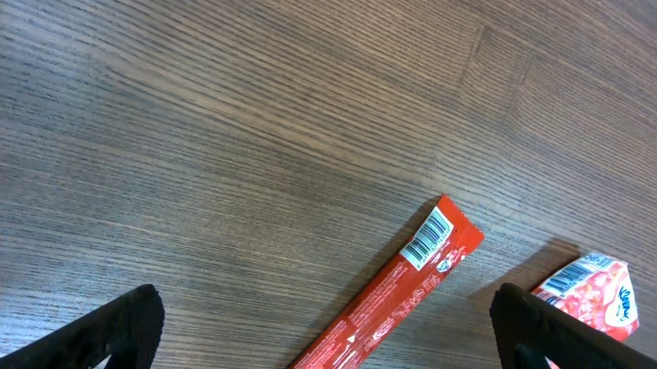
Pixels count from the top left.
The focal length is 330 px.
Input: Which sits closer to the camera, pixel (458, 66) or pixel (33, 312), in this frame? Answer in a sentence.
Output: Pixel (33, 312) is the nearer one.
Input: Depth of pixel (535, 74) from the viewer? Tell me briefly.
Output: Approximately 0.191 m.
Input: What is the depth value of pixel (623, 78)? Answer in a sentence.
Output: Pixel (623, 78) sits about 0.209 m away.
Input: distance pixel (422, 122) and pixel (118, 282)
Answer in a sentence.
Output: It's about 0.165 m.
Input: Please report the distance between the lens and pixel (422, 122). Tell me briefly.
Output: Depth: 0.176 m.
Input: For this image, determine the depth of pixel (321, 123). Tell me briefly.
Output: Approximately 0.162 m.
